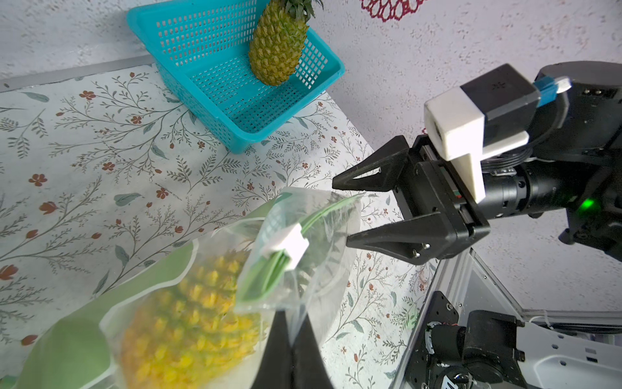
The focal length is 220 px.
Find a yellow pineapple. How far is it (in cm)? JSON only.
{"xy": [277, 43], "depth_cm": 45.6}
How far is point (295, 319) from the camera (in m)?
0.081
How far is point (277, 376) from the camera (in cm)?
6.0
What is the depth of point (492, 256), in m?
0.598
